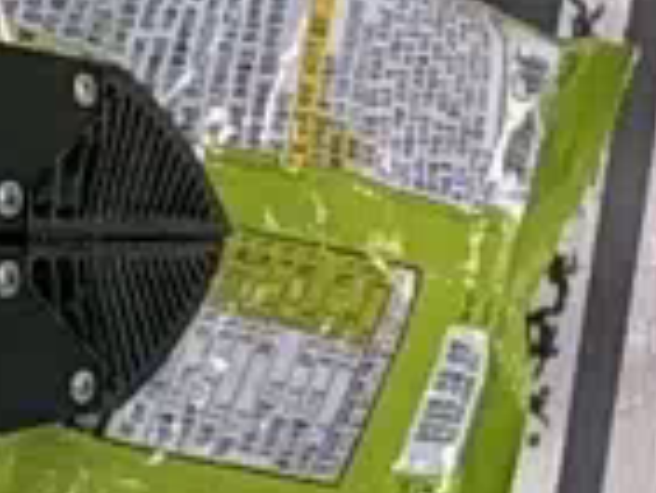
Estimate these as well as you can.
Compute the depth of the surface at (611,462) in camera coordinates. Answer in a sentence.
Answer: That's 10.0 feet.
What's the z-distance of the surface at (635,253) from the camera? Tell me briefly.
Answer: Looks like 9.8 feet.
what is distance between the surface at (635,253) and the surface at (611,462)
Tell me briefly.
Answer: 2.2 feet or so.
